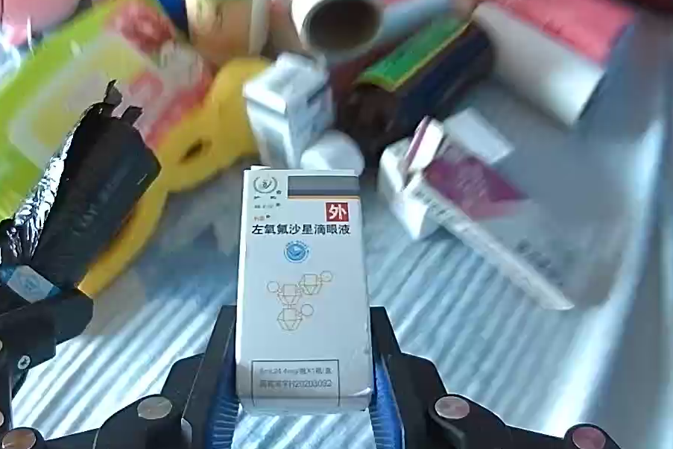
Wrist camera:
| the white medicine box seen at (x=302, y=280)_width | 3.1 centimetres |
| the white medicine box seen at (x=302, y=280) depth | 10.7 centimetres |
